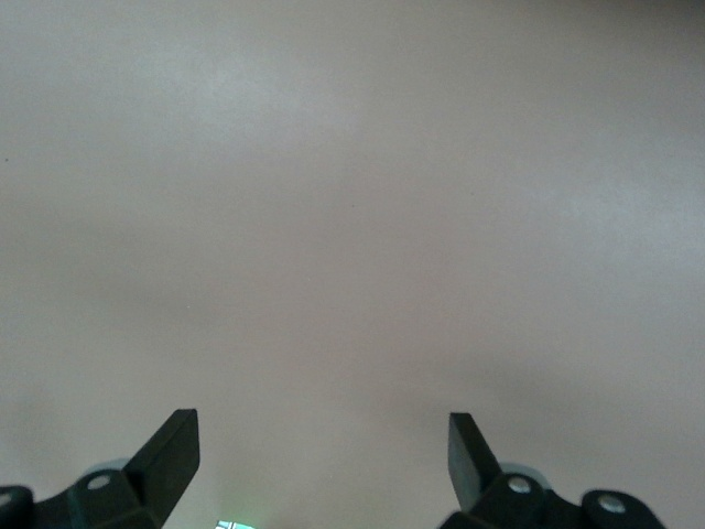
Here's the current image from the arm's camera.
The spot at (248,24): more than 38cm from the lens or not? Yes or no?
yes
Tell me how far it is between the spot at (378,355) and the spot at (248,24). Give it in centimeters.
Close to 46cm.
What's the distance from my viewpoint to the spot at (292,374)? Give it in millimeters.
Roughly 589mm.
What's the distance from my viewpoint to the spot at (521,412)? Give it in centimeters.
Somewhere near 57cm.
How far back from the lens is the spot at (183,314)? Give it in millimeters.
Roughly 587mm.
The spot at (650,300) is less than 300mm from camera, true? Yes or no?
no
